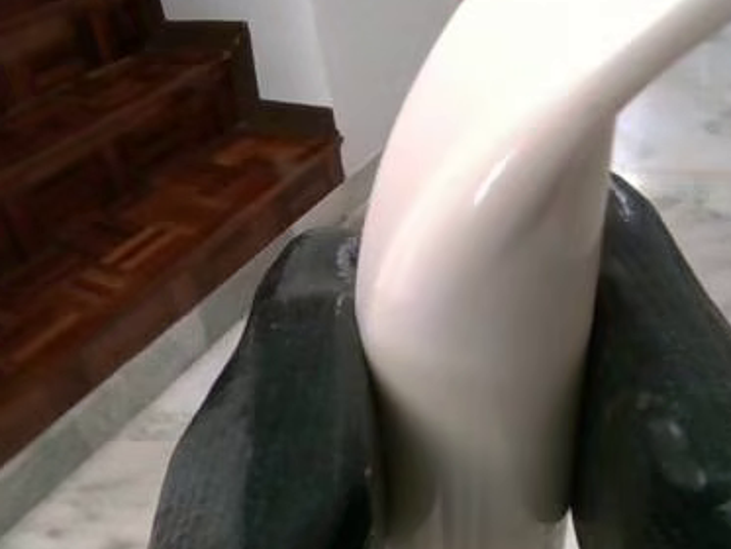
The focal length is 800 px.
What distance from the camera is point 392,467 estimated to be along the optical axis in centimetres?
7.3

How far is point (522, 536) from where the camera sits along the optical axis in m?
0.078

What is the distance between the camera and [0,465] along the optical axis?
1040 millimetres

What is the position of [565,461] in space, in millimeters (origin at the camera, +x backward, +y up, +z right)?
(-73, -17, 19)

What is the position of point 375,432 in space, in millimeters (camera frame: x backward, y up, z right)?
(-66, -13, 1)

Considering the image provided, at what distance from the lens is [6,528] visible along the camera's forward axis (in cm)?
106.3

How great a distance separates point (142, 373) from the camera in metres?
1.222

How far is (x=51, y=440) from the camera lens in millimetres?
1099

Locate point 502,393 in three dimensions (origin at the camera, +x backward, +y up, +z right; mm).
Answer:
(-64, -9, 11)

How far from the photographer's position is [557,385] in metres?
0.065

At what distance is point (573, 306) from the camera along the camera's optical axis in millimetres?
62

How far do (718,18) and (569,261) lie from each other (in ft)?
0.085

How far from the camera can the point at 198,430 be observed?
6.3cm
